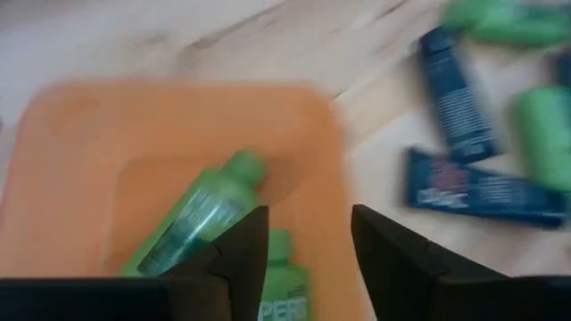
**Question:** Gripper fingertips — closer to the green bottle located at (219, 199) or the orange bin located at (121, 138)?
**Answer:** the green bottle

